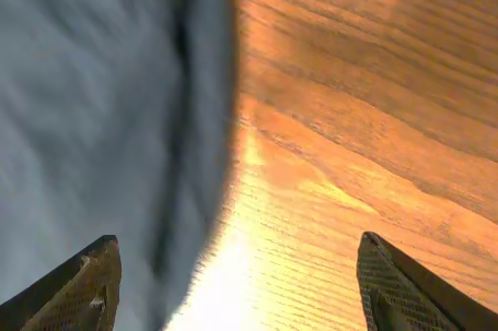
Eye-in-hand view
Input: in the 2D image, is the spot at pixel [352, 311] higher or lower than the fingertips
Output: Lower.
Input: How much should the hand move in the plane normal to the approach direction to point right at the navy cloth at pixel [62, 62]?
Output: 0.089m left, 0.029m up.
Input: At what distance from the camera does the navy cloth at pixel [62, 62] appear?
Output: Approx. 0.179m.
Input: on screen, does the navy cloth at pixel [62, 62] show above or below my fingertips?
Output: Above.
